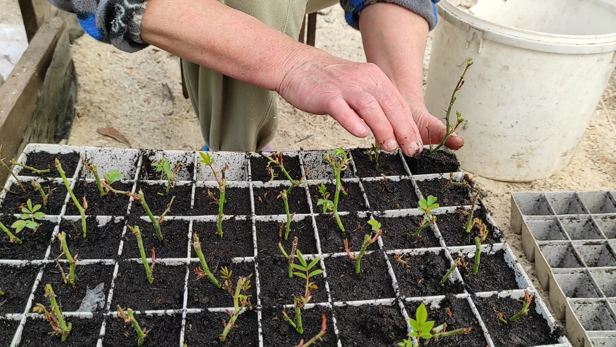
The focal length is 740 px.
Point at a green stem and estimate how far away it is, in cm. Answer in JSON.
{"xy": [72, 196], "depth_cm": 68.3}
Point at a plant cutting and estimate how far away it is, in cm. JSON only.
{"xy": [448, 112], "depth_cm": 76.8}
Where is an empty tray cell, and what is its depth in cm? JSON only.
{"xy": [576, 285], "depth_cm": 88.3}
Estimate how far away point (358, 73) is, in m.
0.719
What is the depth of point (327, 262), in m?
0.673
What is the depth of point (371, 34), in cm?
88.1
